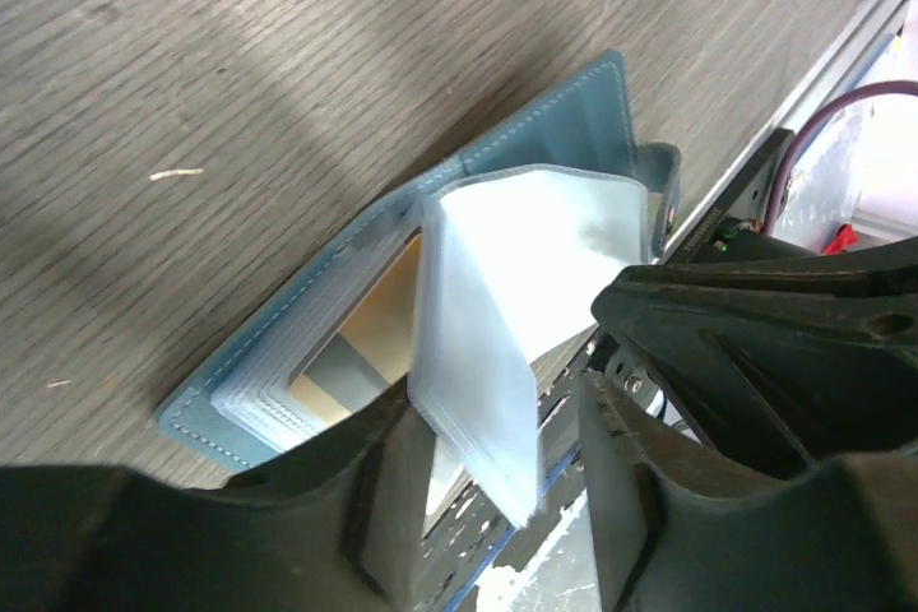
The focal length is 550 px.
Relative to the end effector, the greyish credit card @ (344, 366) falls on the left.
